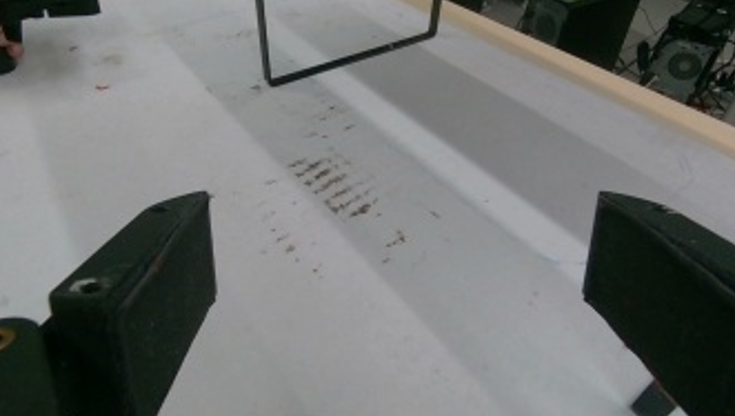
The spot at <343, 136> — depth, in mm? around 374 millimetres
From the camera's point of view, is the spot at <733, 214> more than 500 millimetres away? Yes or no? no
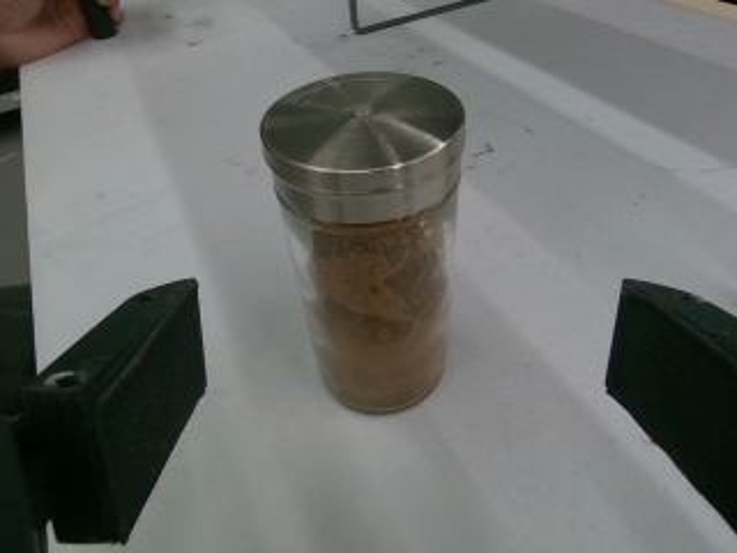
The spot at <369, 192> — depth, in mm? around 106 millimetres
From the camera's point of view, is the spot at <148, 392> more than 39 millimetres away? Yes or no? yes
